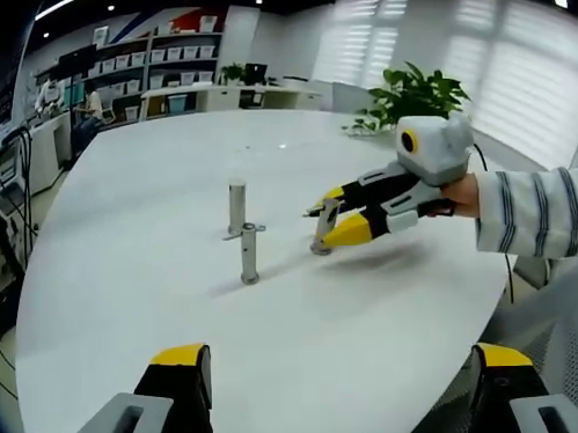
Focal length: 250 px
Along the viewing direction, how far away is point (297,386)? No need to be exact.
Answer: About 15 cm from the camera.
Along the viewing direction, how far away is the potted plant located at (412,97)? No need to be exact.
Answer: About 77 cm from the camera.
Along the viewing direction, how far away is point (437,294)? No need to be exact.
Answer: About 24 cm from the camera.
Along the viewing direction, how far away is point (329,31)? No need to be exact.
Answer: About 330 cm from the camera.
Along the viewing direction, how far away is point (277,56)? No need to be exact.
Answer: About 470 cm from the camera.
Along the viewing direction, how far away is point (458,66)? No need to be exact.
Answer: About 178 cm from the camera.
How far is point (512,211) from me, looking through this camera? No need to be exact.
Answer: Around 19 cm.
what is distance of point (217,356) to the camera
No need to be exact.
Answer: The depth is 17 cm.
